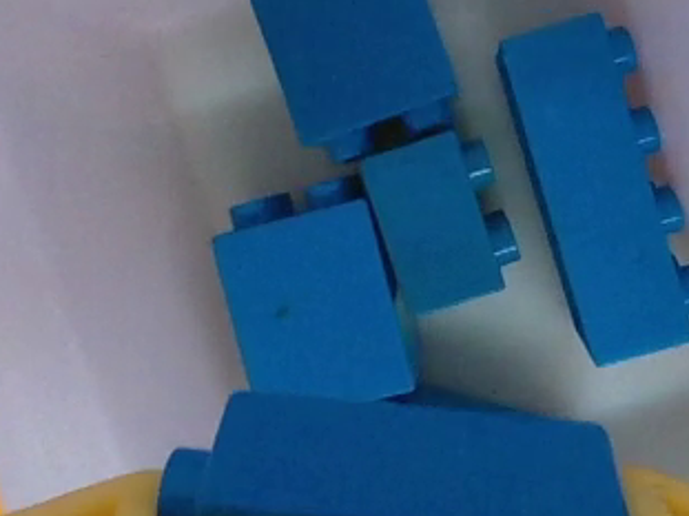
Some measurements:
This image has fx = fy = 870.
I'm trying to tell which is farther from the camera, the surface at (579, 25) or the blue lego at (419, 477). The surface at (579, 25).
Is the surface at (240, 78) in excess of 0.3 m from the lens? No.
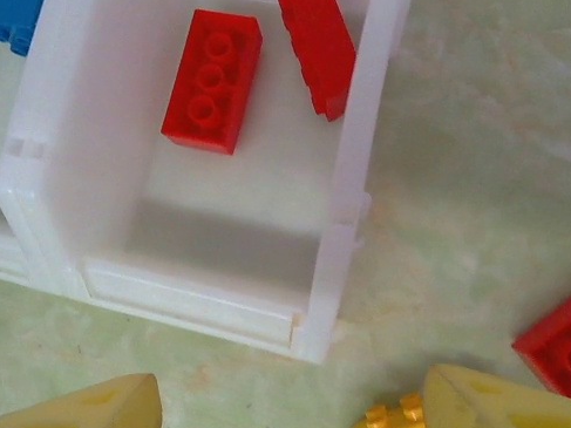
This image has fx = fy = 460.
Is the surface at (511, 238) in excess of 0.15 m from the lens? Yes.
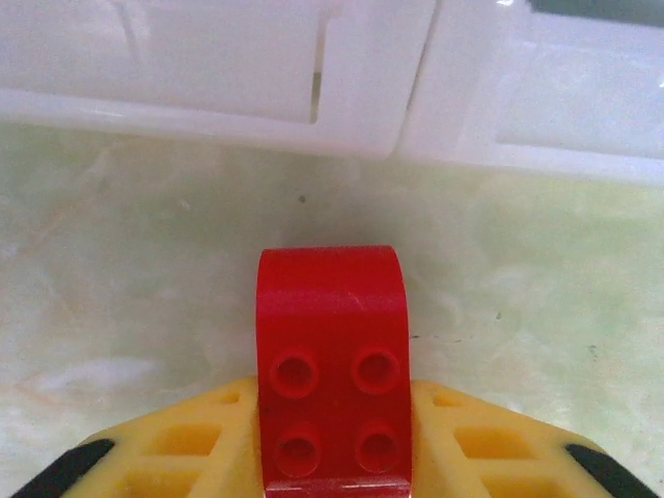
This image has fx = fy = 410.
Is the red lego at (332, 363) in excess of 0.1 m from the lens? No.
